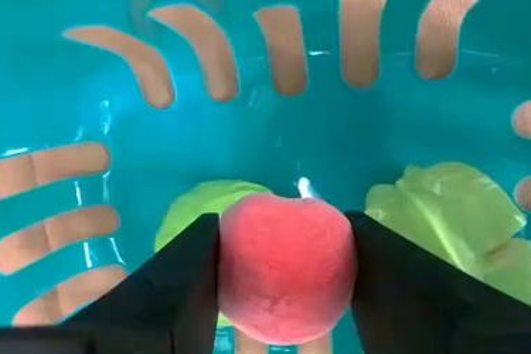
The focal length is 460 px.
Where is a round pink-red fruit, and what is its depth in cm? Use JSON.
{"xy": [286, 258], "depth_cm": 8.9}
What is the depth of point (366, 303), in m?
0.089
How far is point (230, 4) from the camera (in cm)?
12.8
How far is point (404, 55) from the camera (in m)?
0.160
